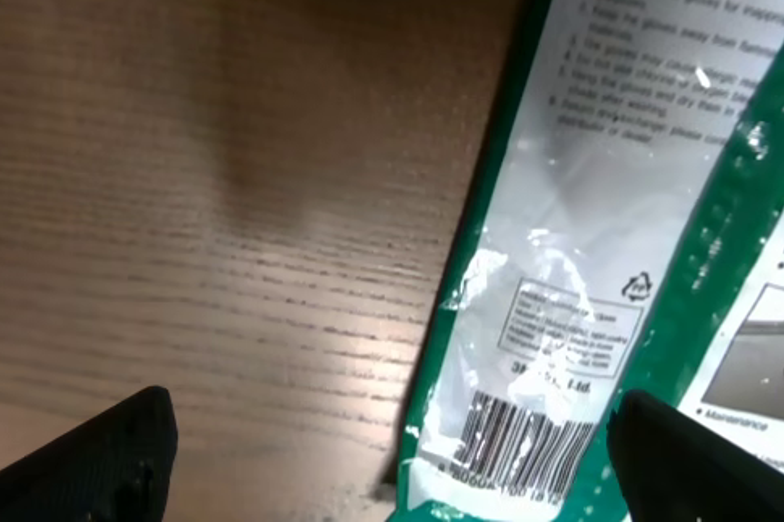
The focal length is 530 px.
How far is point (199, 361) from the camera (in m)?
0.153
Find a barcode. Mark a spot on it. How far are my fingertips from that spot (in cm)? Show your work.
Where the fingertips would meet: pixel (384, 418), depth ≈ 9.5 cm
Barcode: pixel (518, 456), depth ≈ 15.2 cm
Ahead = object depth − fingertip depth = 15.2 − 9.5 = 5.7 cm
Right of the fingertips ≈ 3.8 cm
Down from the fingertips ≈ 3.2 cm
Total distance = √(ahead² + right² + down²) = √(5.7² + 3.8² + 3.2²) = 7.6 cm
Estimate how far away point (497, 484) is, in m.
0.156
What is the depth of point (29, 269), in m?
0.143
